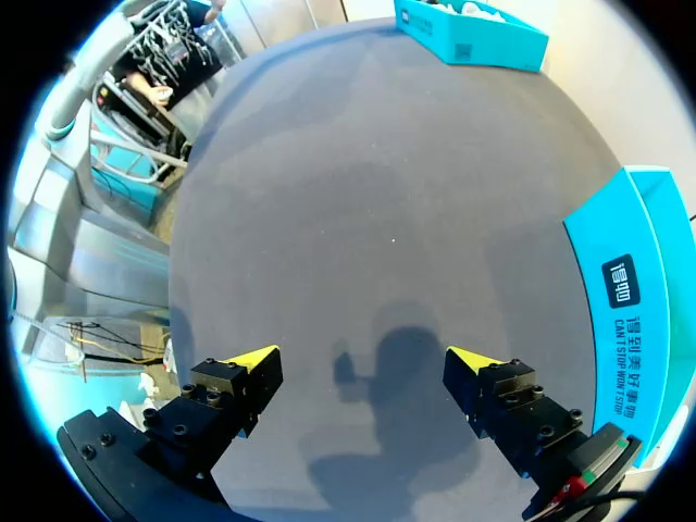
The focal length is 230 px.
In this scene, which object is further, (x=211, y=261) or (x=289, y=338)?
(x=211, y=261)

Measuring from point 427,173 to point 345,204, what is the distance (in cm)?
11.4

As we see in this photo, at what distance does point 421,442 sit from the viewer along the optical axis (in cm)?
19.7

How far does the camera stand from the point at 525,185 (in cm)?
24.2

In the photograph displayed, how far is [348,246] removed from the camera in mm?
264

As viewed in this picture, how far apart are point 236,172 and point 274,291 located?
23.8 centimetres

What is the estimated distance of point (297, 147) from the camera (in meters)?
0.319

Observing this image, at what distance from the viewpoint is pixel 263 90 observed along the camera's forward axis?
0.402 metres

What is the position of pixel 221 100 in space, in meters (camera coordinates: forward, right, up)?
(0.447, -0.426, 0.500)

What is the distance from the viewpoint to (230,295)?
27.8cm

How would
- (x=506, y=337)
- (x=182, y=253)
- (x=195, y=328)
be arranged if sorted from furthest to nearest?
1. (x=182, y=253)
2. (x=195, y=328)
3. (x=506, y=337)

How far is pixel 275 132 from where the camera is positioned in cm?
34.1

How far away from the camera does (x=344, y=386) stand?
22.8 cm

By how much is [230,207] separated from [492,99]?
50.1 centimetres

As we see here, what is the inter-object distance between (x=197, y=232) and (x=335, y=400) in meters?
0.348

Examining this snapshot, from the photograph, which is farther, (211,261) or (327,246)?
(211,261)

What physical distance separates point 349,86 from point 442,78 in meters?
0.184

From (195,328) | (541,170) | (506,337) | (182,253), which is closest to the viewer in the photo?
(506,337)

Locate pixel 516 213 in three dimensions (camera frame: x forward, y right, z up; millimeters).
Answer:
(237, 193, 68)

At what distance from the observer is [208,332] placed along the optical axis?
27.2 centimetres

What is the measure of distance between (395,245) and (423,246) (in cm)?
3.2

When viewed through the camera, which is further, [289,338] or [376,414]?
[289,338]

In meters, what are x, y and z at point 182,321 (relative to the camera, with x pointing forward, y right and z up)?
(0.286, -0.303, -0.090)
